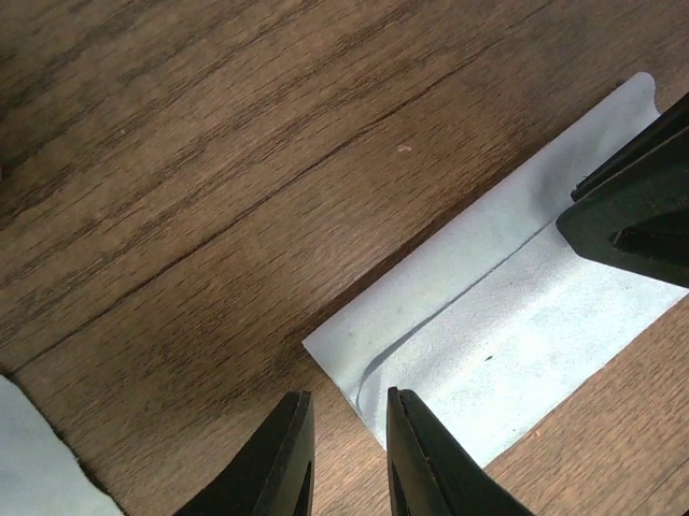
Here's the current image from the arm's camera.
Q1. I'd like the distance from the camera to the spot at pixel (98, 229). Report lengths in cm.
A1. 11.1

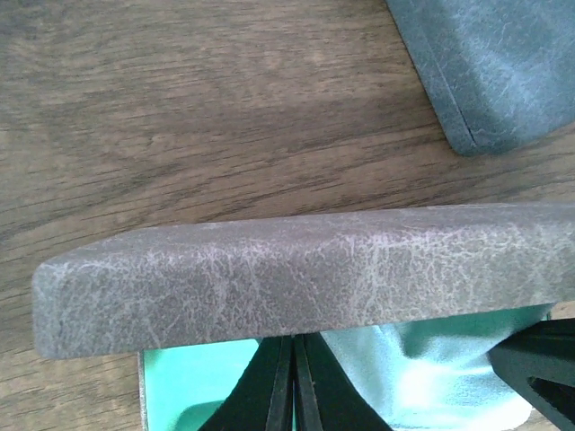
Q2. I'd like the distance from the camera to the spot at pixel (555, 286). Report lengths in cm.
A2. 7.0

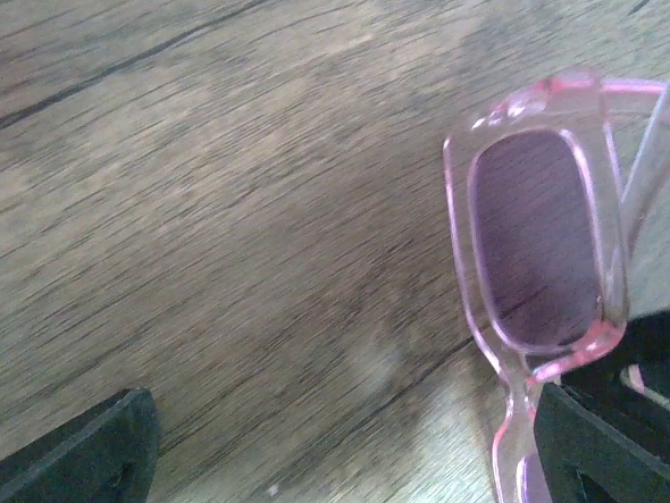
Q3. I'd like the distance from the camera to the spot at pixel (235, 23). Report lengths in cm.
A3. 11.0

